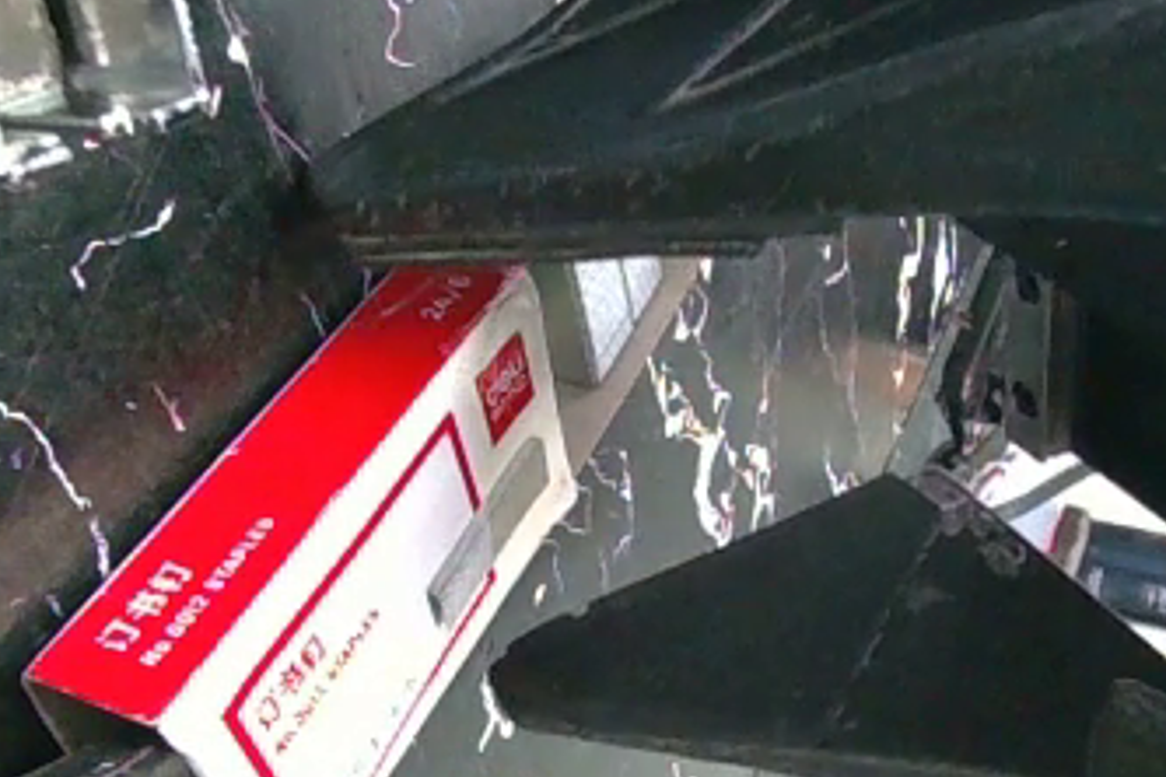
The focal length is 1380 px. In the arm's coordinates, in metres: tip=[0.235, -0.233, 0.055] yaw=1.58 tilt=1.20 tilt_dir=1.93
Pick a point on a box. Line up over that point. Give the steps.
Box: pixel (288, 621)
Spot straight below the gripper: (341, 618)
Error right in the image ≈ -0.026 m
Error up in the image ≈ 0.020 m
Image right, in the arm's axes = (cos(yaw), sin(yaw)) = (cos(1.58), sin(1.58)) = (-0.009, 1.000)
Image up, in the arm's axes = (-sin(yaw), cos(yaw)) = (-1.000, -0.009)
Move = error right · image right + error up · image up = -0.026 · (-0.009, 1.000) + 0.020 · (-1.000, -0.009) = (-0.020, -0.026) m
New position = tip + move = (0.235, -0.233) + (-0.020, -0.026) = (0.215, -0.259) m
Length of the move = √((-0.020)² + (-0.026)²) = 0.033 m
Lined up to begin with (within 0.02 m)? 0.033 ≥ 0.02, so no
